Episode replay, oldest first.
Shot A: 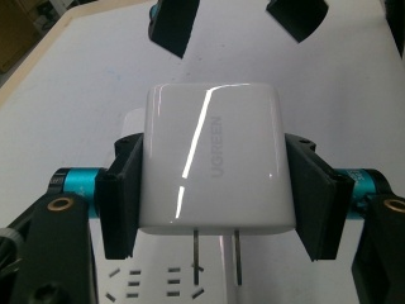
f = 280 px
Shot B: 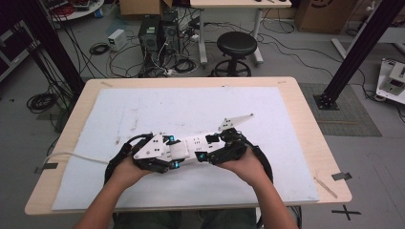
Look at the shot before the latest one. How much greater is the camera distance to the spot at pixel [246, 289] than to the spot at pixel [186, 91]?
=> 2.7 inches
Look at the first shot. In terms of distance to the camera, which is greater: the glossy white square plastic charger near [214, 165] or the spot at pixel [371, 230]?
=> the glossy white square plastic charger near [214, 165]
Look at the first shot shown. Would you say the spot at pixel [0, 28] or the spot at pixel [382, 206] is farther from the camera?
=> the spot at pixel [0, 28]
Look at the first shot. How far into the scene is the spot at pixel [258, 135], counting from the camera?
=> 3.7 inches
